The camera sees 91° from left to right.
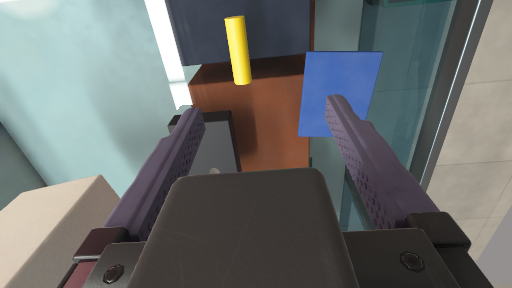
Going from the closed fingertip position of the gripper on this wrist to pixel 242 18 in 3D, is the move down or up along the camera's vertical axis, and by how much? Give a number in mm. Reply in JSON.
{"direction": "up", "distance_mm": 127}

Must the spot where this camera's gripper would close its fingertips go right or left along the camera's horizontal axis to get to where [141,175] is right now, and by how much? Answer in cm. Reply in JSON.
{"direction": "left", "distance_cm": 5.4}

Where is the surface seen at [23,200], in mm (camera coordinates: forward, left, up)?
(452, 417, -101)

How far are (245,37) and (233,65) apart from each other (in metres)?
0.04

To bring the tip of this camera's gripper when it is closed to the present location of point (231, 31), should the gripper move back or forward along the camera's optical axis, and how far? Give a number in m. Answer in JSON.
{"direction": "forward", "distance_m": 0.133}

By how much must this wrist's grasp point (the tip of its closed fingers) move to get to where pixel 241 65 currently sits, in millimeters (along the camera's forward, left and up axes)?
(154, 23, 80)

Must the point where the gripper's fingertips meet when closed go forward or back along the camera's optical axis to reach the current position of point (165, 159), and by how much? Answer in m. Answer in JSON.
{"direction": "back", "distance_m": 0.051}

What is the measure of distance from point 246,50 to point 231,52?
19 mm

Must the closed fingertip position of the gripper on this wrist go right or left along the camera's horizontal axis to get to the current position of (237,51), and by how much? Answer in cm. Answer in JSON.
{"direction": "left", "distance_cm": 2.8}

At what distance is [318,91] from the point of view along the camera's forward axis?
35.7 centimetres

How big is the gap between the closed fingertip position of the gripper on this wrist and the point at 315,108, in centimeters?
22.2

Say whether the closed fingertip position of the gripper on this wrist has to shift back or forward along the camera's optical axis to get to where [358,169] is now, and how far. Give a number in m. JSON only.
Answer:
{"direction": "back", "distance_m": 0.061}

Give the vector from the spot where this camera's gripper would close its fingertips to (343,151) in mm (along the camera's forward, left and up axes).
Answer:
(-41, -39, -24)

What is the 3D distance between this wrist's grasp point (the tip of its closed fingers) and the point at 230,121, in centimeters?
20.2

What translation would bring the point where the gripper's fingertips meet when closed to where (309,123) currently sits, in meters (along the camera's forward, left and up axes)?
(0.217, -0.077, 0.011)

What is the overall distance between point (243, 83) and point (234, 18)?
7.8 cm

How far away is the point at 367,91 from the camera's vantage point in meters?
0.35

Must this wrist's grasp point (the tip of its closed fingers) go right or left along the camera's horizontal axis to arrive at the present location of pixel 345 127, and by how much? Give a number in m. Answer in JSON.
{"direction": "right", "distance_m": 0.039}

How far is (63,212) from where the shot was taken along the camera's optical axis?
38.1cm

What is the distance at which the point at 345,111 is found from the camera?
0.450 ft
